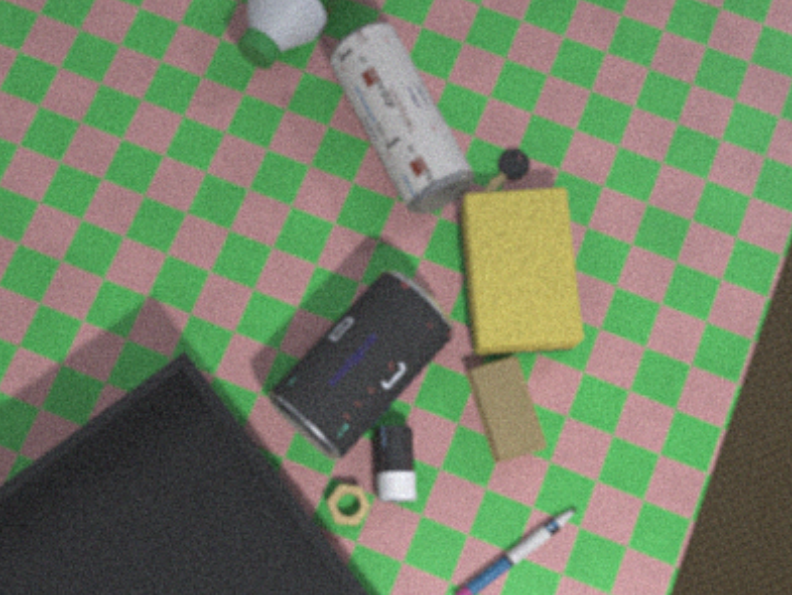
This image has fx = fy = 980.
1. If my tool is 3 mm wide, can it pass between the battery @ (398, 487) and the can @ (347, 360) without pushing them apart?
Yes.
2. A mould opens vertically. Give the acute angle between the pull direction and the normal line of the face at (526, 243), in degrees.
0 deg.
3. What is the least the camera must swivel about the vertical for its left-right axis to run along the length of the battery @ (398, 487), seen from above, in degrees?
87 deg.
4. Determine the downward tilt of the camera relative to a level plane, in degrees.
74 deg.
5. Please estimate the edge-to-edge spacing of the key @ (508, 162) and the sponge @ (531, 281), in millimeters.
10 mm.
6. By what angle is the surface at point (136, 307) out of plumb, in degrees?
90 deg.
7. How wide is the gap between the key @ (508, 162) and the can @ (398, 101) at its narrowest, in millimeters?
17 mm.
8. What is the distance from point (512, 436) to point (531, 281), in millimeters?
108 mm.
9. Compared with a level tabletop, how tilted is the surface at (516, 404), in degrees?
0 deg.
